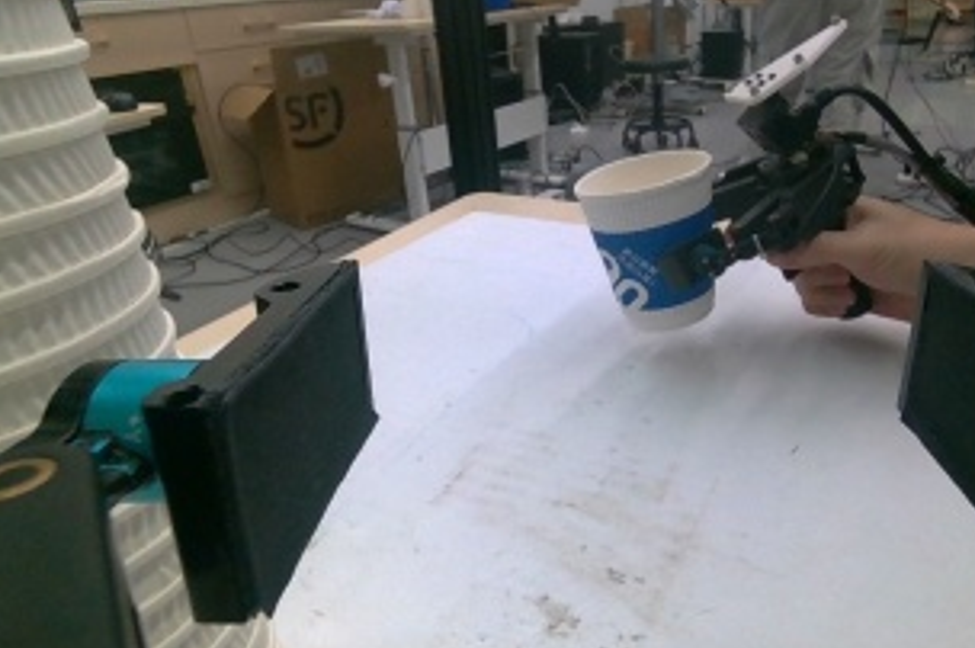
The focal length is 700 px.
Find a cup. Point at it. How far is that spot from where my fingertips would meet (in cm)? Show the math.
Where the fingertips would meet: at (633, 337), depth ≈ 11.4 cm
Cup: at (643, 194), depth ≈ 38.1 cm
Forward = object depth - fingertip depth = 38.1 - 11.4 = 26.7 cm
Right of the fingertips ≈ 2.8 cm
Down from the fingertips ≈ -6.1 cm
Distance = √(forward² + right² + down²) = √(26.7² + 2.8² + (-6.1)²) = 27.5 cm
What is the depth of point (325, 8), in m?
2.921
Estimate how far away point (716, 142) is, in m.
3.668
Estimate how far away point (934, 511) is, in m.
0.315
